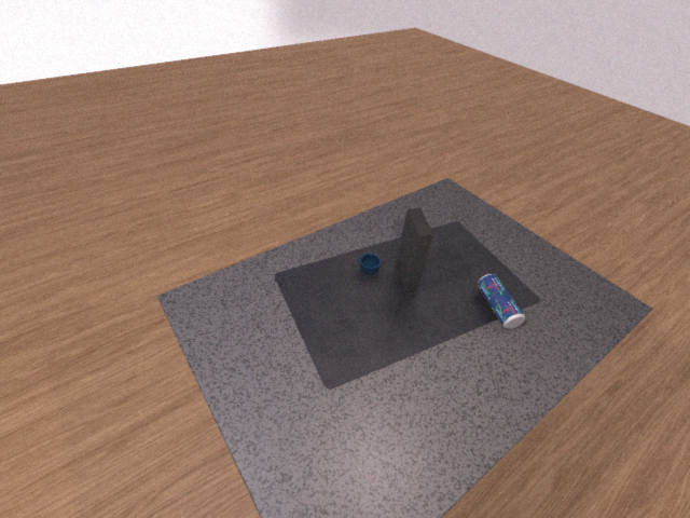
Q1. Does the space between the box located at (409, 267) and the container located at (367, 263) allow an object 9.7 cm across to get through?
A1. nope

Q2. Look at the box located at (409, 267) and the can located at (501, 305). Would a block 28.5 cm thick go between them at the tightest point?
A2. nope

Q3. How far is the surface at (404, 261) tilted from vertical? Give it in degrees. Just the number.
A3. 0

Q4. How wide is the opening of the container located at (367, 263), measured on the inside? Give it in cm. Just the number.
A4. 4.9

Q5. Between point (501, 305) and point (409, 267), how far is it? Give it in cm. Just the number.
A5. 22.9

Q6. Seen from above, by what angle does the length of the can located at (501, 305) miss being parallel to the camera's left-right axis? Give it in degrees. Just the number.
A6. 77

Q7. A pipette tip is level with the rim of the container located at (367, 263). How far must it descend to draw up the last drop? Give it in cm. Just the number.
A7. 2.3

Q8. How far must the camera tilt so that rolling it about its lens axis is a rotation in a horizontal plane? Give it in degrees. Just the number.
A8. 46

